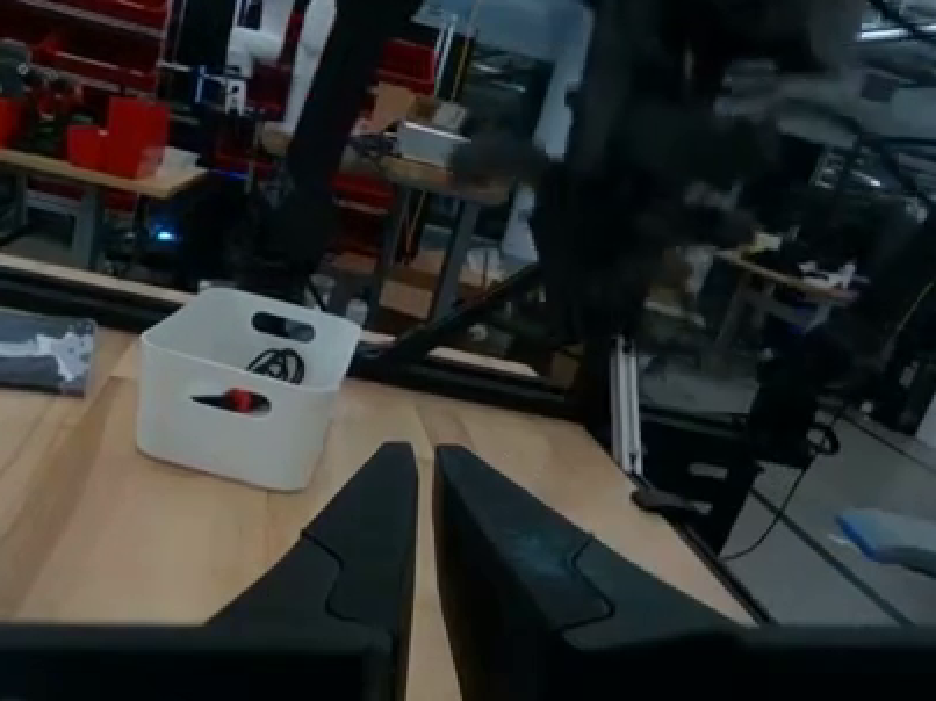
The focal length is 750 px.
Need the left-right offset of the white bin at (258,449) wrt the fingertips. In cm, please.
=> 8.5 centimetres to the left
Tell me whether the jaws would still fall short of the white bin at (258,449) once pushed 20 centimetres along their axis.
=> yes
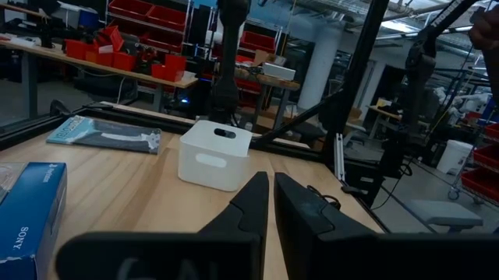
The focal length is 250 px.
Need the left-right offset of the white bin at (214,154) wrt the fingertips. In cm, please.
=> 8.6 centimetres to the left
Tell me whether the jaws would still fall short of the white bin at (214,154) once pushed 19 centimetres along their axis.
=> yes
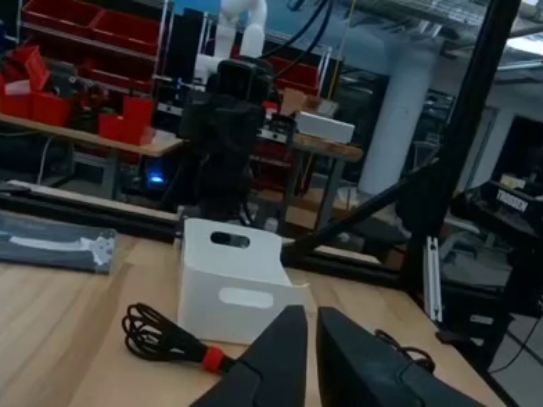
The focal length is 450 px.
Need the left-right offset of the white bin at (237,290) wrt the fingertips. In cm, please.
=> 5.5 centimetres to the left
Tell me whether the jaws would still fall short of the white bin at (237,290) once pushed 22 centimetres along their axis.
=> yes
